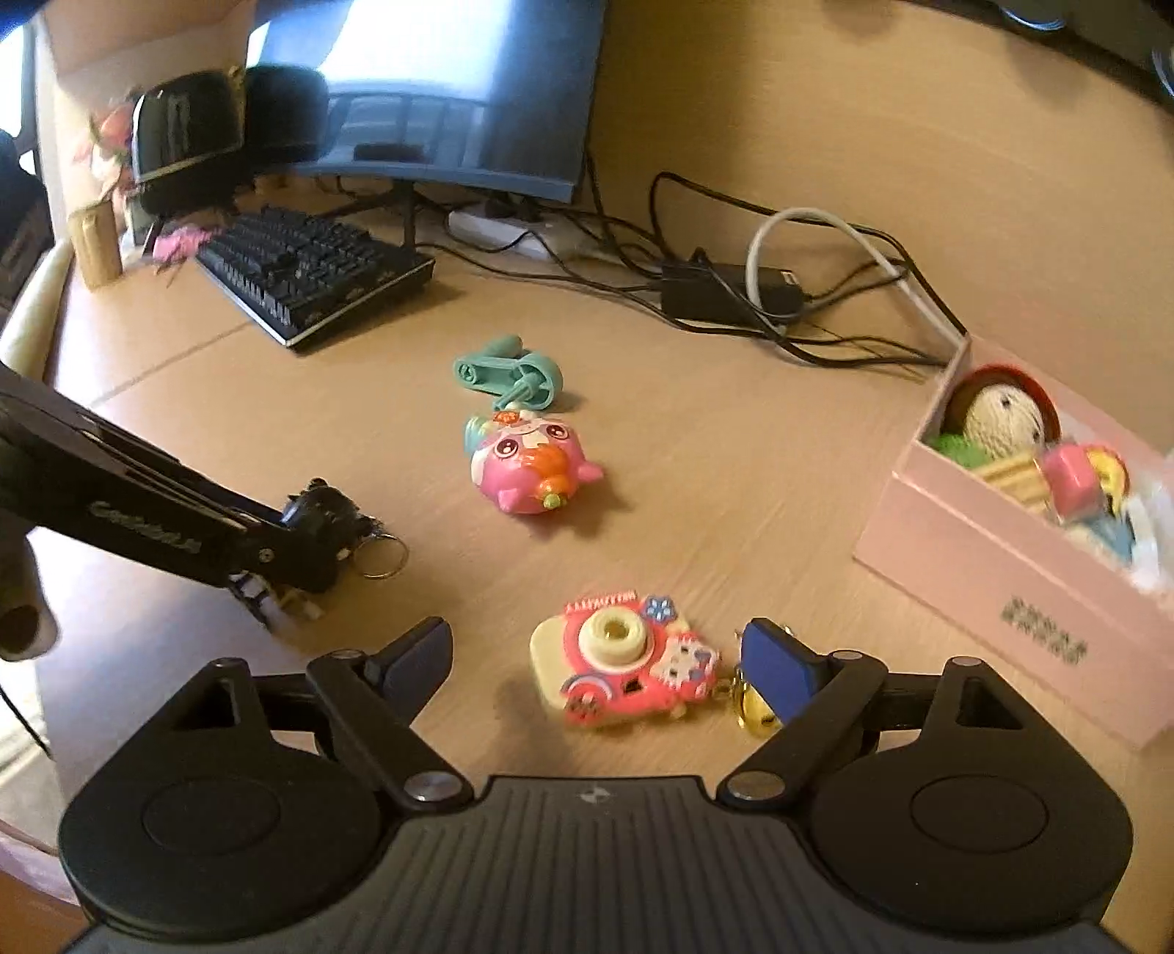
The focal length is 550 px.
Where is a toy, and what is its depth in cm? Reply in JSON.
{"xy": [617, 657], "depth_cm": 17.0}
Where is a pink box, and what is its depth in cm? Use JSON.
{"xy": [943, 534], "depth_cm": 19.7}
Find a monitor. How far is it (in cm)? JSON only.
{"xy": [438, 91], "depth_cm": 37.0}
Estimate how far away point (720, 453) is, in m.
0.290
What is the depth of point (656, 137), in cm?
41.7
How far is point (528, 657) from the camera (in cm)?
19.4
